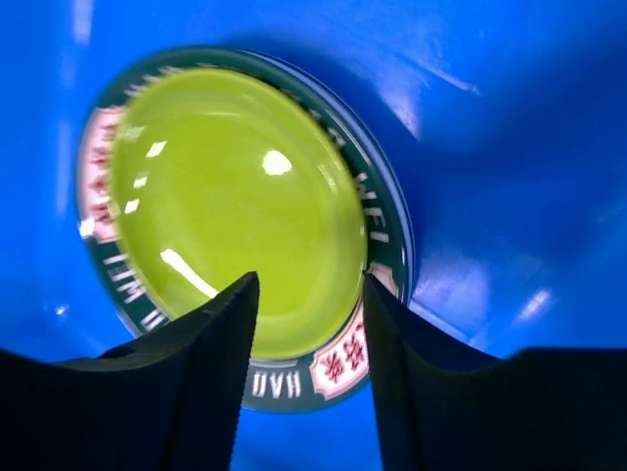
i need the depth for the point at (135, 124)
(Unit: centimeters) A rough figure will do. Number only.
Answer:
20
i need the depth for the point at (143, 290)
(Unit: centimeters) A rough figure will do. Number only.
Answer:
25
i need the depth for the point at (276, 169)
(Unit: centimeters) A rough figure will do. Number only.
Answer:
18
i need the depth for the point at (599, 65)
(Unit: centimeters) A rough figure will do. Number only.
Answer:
14
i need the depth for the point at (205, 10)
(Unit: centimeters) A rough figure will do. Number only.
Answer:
20
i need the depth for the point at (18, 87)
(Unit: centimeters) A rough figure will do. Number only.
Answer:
23
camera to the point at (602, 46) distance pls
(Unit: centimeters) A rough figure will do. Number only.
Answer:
14
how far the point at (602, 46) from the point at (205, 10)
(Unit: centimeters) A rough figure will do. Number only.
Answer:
18
